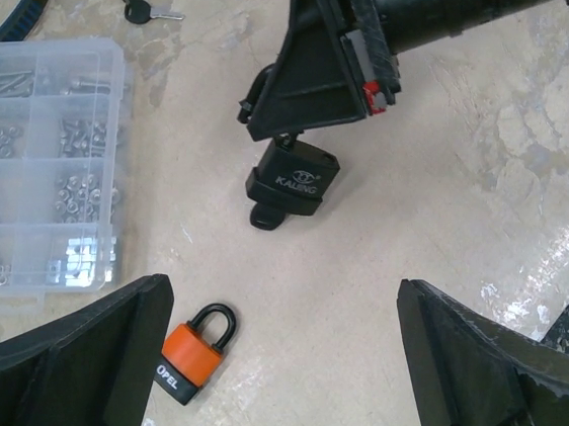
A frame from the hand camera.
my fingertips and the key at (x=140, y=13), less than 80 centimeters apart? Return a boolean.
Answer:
True
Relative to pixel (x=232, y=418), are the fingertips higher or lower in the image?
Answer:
Higher
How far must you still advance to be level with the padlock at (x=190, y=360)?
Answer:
5.1 centimeters
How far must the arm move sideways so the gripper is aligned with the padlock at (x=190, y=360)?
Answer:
Left by 7.6 centimeters
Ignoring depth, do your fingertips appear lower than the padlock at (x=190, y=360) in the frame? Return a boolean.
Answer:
False
